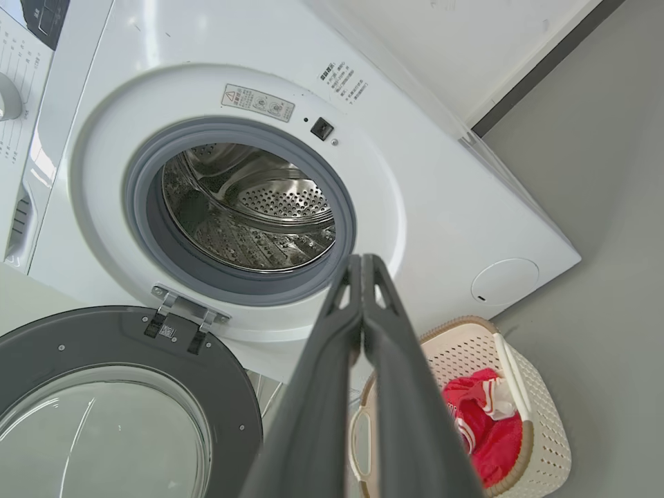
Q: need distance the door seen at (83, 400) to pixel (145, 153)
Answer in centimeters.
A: Close to 36.6 cm.
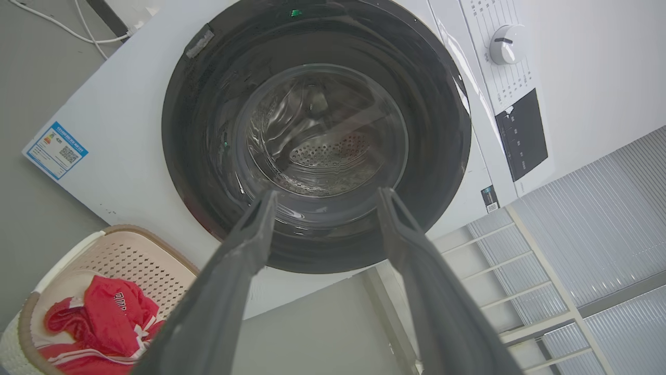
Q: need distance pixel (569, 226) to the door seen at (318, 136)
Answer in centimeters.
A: Close to 250.3 cm.
